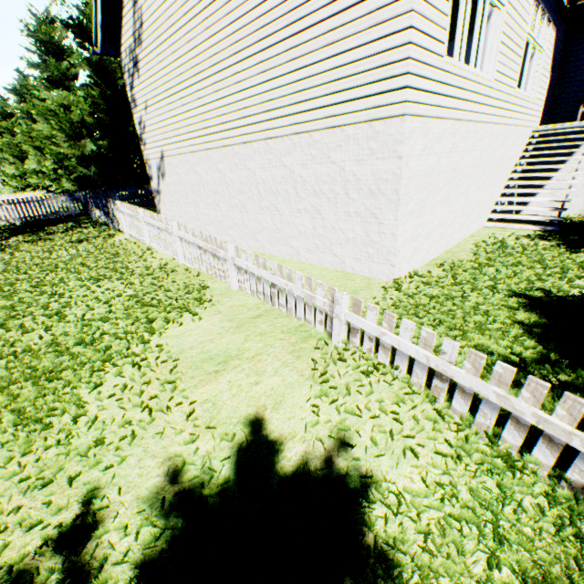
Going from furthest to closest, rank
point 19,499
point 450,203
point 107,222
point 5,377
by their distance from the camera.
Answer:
point 107,222, point 450,203, point 5,377, point 19,499

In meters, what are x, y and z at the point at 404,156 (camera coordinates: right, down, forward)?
(1.74, -2.09, 4.51)

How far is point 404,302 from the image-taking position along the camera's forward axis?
4535 millimetres

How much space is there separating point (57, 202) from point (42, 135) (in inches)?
648

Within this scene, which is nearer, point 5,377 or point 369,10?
point 5,377

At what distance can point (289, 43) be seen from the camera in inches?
203

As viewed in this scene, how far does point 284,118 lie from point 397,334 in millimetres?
4762

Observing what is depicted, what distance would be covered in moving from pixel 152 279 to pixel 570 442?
21.6ft

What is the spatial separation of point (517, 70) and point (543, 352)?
8310mm

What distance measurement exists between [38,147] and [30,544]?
40.6m

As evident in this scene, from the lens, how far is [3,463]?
8.39ft

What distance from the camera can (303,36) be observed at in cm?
494

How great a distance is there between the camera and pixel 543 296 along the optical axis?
4.33 metres

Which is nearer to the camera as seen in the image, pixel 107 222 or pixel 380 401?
pixel 380 401

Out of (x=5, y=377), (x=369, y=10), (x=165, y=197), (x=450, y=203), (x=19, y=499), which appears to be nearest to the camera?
(x=19, y=499)

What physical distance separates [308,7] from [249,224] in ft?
14.4

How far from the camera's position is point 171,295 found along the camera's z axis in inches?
205

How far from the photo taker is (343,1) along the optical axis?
4316mm

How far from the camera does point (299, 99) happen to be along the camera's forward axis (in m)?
5.41

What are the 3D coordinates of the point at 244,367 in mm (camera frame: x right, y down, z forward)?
(-562, 884, 3428)

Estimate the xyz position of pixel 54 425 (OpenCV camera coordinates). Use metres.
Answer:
(-2.33, 1.31, 2.86)

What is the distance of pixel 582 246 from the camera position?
6.26 meters

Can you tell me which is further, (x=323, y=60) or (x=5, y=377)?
(x=323, y=60)
